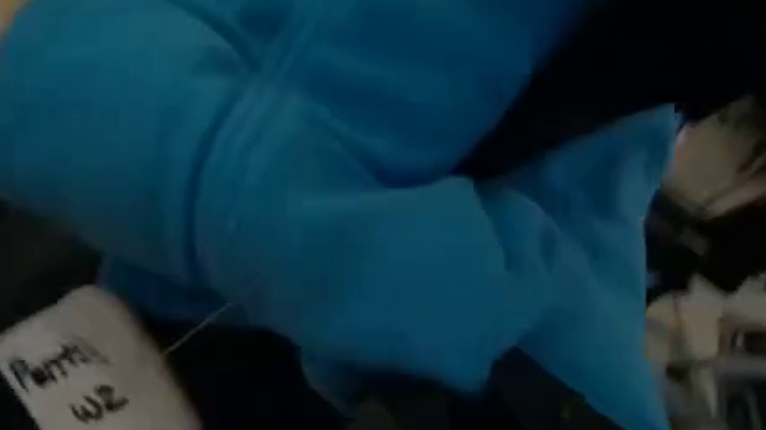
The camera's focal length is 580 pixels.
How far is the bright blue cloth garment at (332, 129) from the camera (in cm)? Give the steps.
Actual size ≈ 13.6 cm
Endpoints: (1, 45), (645, 210)
Size in pixels = √((645 - 1)² + (210 - 45)²) = 665 px
Distance = focal length × actual size / size in pixels = 580 × 13.6 / 665 = 11.9 cm
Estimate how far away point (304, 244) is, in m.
0.10
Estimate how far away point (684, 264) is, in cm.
57.4
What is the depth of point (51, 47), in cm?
10.9
